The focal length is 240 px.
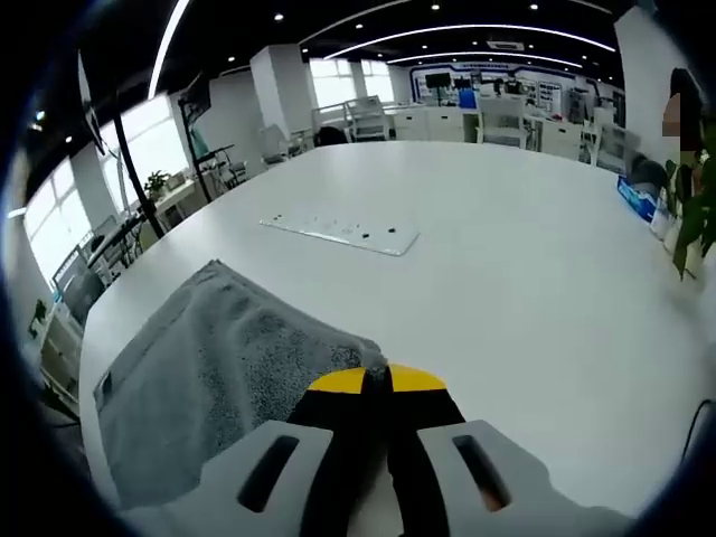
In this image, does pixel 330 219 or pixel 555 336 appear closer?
pixel 555 336

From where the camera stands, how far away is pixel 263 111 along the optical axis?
3551 millimetres

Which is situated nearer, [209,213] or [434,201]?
[434,201]

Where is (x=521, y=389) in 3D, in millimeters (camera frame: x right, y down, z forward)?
(103, 87, 119)

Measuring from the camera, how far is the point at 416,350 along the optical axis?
0.164 m

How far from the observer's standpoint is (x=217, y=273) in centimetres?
27.9

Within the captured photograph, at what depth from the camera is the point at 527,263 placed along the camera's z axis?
0.209m

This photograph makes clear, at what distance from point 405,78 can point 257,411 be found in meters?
8.556

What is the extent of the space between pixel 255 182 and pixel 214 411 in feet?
2.445

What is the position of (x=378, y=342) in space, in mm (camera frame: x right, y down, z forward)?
(7, 63, 176)

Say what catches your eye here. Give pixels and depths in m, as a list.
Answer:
- towel (213, 369): 0.156 m

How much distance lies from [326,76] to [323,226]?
6207 mm

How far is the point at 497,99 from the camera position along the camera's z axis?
1.665 meters

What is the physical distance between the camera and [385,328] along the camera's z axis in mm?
185

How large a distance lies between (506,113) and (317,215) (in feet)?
7.654

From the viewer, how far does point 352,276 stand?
0.242 metres

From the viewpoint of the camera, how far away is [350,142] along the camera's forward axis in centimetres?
231.5

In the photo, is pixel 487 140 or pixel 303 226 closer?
pixel 303 226
